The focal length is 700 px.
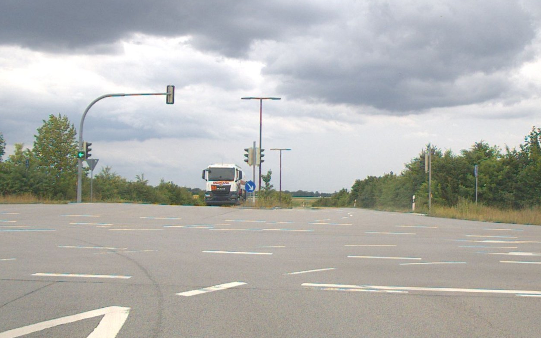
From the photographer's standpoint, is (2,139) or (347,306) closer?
(347,306)

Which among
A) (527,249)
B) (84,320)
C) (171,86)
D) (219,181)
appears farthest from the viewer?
(219,181)

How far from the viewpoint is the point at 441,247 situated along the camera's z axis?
15.8 m

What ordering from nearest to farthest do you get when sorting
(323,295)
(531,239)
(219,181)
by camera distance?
1. (323,295)
2. (531,239)
3. (219,181)

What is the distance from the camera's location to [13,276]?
33.9 feet

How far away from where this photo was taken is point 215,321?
24.5ft

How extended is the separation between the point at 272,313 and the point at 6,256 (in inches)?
271

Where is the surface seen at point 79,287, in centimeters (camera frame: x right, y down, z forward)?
(-256, 152, 953)

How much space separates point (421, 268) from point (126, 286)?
17.0 ft

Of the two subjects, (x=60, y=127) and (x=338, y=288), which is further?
(x=60, y=127)

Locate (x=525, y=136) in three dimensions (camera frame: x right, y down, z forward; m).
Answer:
(15.89, -1.96, 42.61)

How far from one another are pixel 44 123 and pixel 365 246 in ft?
115

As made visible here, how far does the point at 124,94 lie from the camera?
4055 centimetres

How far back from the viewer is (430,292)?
9.59 meters

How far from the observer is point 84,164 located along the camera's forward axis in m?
49.2

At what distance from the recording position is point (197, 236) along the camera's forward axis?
697 inches

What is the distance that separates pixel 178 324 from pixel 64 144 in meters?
41.3

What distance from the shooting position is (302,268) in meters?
11.9

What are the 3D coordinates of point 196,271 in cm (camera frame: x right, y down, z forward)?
(-120, 158, 1138)

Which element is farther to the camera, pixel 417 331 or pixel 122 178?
pixel 122 178

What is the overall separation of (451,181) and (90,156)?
2209 cm

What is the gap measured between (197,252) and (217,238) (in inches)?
128

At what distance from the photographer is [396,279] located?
10661 millimetres
